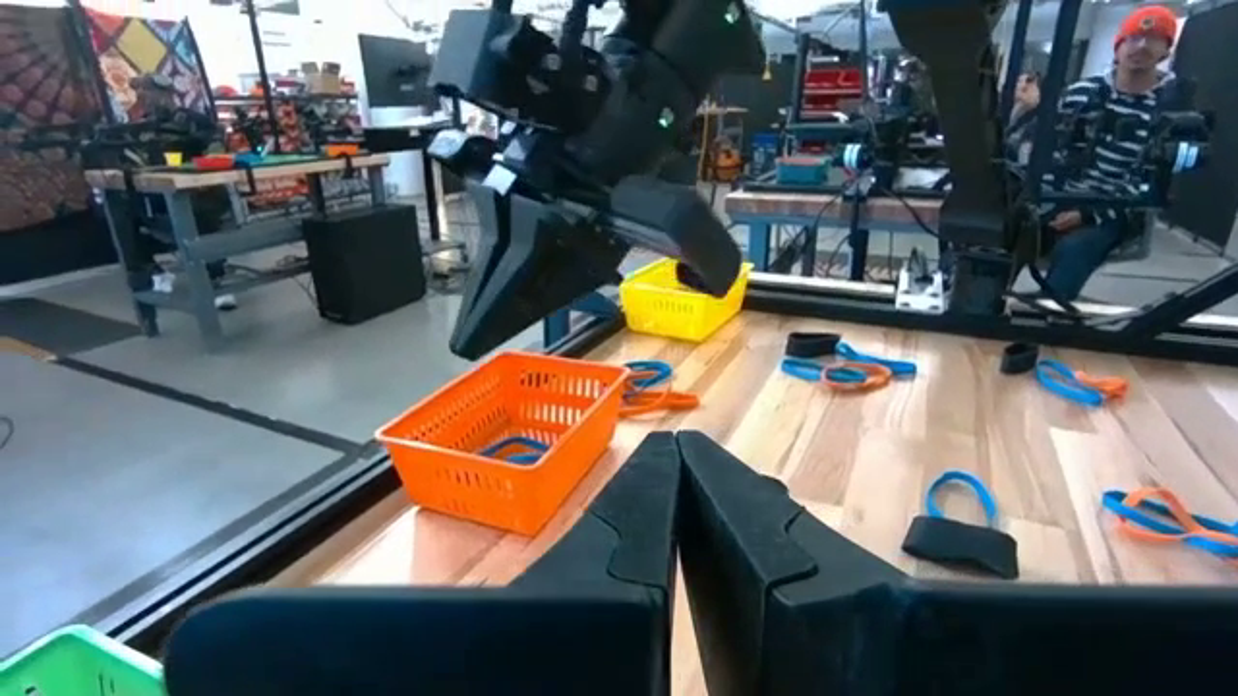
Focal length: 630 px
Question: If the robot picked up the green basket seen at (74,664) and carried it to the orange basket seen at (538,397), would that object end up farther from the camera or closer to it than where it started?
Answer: Farther.

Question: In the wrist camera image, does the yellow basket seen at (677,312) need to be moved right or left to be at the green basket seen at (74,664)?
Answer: Left.

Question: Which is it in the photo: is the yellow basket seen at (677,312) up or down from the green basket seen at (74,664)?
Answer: Up.

